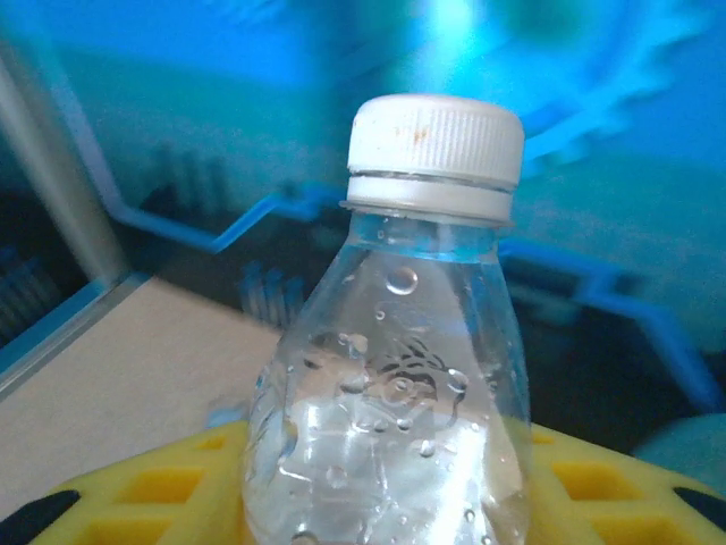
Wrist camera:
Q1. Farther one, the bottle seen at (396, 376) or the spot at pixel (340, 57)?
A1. The spot at pixel (340, 57)

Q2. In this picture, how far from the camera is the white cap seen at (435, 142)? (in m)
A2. 0.079 metres

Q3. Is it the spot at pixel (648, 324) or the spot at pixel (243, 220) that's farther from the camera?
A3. The spot at pixel (243, 220)

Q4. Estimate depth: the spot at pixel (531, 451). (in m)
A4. 0.073 metres

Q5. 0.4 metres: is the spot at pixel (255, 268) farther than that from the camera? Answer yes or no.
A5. Yes

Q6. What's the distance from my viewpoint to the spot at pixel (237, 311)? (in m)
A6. 0.748 metres

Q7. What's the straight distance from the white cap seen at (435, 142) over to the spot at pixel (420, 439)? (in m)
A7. 0.053 metres

